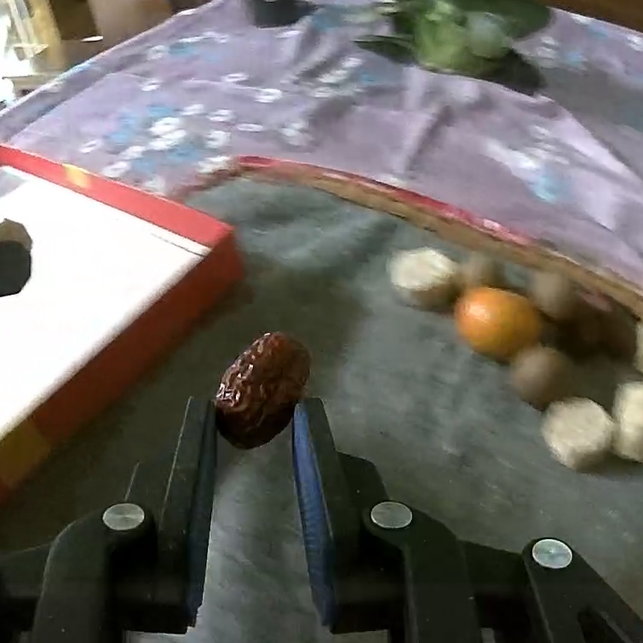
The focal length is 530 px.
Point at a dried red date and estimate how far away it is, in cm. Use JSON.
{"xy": [261, 390], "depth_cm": 12.6}
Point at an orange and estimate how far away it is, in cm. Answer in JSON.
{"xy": [496, 321], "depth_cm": 18.9}
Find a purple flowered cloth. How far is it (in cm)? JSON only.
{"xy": [605, 167], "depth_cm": 26.5}
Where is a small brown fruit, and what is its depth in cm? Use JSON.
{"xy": [539, 375], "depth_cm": 17.6}
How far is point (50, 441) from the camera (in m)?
0.19
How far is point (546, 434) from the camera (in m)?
0.18
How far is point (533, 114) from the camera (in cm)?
33.1
